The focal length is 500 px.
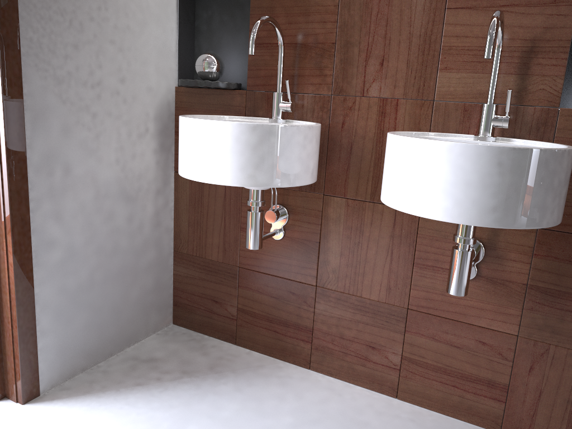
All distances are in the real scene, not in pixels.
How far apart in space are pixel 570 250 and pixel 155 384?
130cm

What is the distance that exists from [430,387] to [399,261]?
41 cm

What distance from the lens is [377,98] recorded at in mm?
1481

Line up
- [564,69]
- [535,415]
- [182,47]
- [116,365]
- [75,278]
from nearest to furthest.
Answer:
1. [564,69]
2. [535,415]
3. [75,278]
4. [116,365]
5. [182,47]

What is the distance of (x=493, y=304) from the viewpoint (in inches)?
56.0

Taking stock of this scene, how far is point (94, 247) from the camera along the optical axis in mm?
1617

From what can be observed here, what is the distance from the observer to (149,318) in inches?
75.3

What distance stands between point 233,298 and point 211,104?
28.4 inches

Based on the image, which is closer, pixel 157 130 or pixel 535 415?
pixel 535 415

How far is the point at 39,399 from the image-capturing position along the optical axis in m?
1.50

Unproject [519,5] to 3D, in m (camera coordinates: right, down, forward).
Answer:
(0.60, -0.54, 1.27)

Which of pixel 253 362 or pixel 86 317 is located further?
pixel 253 362

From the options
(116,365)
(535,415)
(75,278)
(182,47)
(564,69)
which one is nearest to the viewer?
(564,69)

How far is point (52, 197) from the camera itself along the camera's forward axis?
145cm

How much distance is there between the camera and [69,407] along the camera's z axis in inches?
58.1

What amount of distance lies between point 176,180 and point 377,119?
82 centimetres

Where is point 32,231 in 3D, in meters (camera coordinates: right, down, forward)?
(-0.72, 0.05, 1.41)

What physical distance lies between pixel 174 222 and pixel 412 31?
1112mm

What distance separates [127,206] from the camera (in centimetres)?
172

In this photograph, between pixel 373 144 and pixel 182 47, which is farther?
pixel 182 47

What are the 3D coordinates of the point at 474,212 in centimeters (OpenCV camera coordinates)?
(39, 0, 101)

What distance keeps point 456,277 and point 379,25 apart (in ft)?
2.46

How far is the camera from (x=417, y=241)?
1497mm
